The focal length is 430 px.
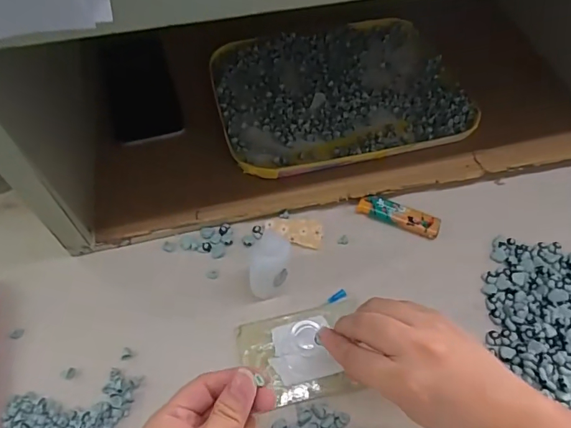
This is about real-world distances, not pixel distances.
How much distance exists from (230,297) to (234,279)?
0.016 metres

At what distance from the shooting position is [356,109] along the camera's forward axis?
1.562 ft

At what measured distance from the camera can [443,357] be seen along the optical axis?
25.2 centimetres

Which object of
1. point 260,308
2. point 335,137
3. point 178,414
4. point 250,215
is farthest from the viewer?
point 335,137

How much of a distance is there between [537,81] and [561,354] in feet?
1.155

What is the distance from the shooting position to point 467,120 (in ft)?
1.545

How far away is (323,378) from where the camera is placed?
34.0 cm

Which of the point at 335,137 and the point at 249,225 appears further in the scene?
the point at 335,137

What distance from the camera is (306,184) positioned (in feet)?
1.398

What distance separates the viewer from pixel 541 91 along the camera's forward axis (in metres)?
0.544

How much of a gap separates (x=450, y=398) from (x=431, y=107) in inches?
12.83

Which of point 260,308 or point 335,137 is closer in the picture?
point 260,308

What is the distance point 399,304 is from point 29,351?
29.4 cm

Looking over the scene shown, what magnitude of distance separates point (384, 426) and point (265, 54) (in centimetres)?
41.4

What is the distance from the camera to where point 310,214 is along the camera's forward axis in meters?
0.424

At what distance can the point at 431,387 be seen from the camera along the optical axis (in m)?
0.247

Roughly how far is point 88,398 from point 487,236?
0.377 meters

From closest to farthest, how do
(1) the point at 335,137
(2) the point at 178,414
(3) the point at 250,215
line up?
(2) the point at 178,414
(3) the point at 250,215
(1) the point at 335,137

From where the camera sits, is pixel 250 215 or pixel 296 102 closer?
pixel 250 215

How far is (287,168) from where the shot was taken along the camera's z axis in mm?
427

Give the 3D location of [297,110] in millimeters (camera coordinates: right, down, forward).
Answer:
(13, -113, 470)

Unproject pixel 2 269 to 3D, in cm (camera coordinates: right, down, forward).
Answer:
(-25.1, 4.9, 38.4)

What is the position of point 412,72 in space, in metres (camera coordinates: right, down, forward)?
(0.151, -0.168, 0.514)
